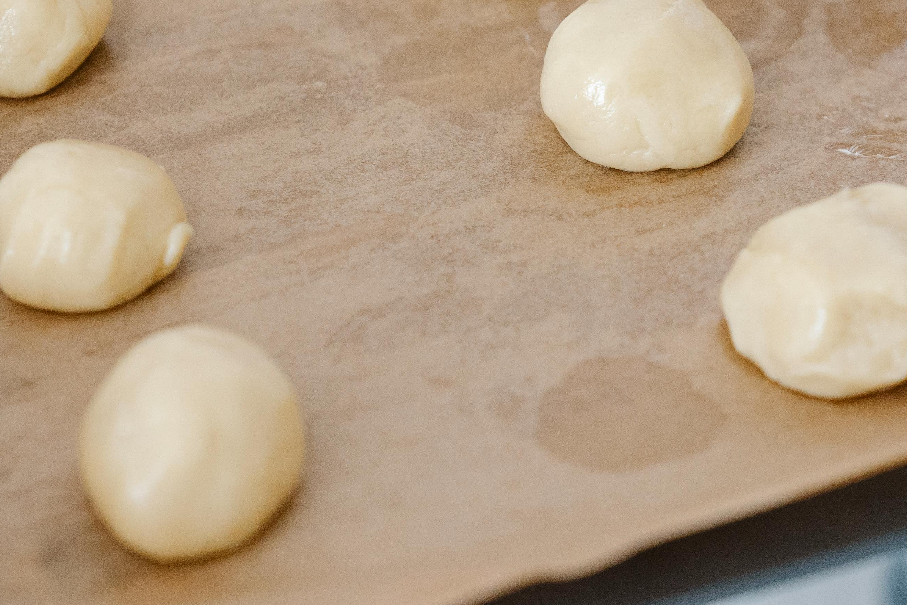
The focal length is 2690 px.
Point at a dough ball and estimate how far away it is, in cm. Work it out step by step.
Position in the image: (189, 444)
Edges: (135, 552), (243, 340)
Span in pixels = √((243 - 135)² + (552 - 340)²) = 238 px
Real span ≈ 4.7 cm
Distance from the camera = focal length × real span / span in pixels = 2690 × 4.7 / 238 = 53.1 cm
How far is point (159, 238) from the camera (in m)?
0.586
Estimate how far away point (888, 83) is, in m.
0.640
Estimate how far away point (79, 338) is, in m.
0.578
